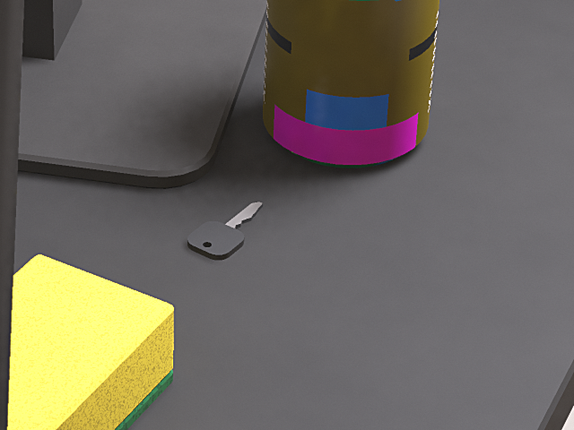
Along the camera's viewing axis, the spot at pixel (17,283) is 90 centimeters out.
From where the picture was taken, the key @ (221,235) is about 100 centimeters away.
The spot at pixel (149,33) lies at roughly 112 centimeters from the camera.
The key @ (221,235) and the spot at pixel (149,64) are 13 centimeters apart.
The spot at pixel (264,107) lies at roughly 106 centimeters from the camera.
